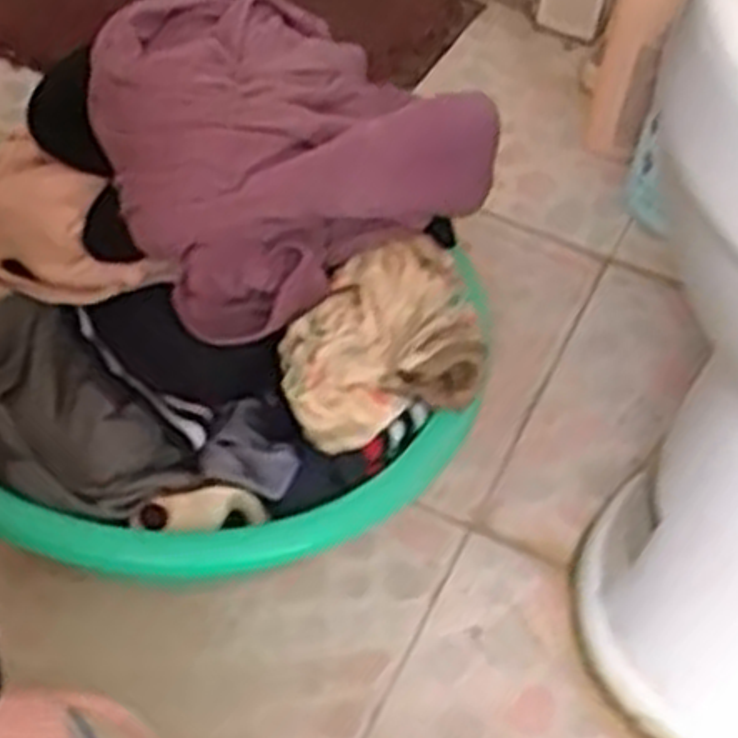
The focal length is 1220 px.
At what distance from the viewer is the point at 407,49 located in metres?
1.178

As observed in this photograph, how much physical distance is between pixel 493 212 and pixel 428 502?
0.313 m

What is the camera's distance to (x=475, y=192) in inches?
26.52

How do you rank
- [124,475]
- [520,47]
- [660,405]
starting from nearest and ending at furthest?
[124,475], [660,405], [520,47]

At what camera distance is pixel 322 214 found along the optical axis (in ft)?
2.110

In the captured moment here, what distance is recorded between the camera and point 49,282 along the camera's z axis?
2.215 feet

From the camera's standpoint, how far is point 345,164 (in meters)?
0.636

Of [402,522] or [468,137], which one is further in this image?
[402,522]

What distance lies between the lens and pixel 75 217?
0.656 metres

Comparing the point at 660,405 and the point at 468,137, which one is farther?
the point at 660,405

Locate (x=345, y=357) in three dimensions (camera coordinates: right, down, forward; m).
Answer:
(-0.012, -0.006, 0.653)

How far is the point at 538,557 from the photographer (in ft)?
2.525

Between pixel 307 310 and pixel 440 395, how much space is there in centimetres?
9.0

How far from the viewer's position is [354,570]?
29.45 inches

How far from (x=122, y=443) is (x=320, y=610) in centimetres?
17.9

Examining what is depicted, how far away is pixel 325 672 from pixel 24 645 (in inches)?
6.76

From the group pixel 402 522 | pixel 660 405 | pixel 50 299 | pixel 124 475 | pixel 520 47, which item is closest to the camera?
pixel 124 475

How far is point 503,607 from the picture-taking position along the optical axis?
0.739m

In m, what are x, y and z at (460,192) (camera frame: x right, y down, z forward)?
(0.050, -0.096, 0.668)

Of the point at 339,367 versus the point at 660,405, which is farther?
the point at 660,405

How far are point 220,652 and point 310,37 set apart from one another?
353 mm

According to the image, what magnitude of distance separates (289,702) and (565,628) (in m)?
0.173

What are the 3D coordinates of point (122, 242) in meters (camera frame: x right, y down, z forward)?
(-0.130, -0.067, 0.648)
